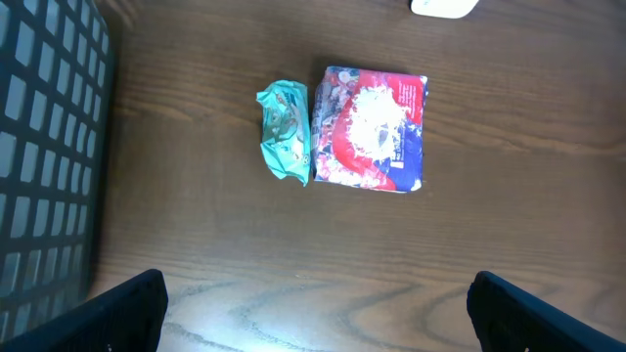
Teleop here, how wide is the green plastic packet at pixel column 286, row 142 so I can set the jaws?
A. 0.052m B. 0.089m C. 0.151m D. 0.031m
A
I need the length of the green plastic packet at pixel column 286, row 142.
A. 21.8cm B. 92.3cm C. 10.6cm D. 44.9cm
C
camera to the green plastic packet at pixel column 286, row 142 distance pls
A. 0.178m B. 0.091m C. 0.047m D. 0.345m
D
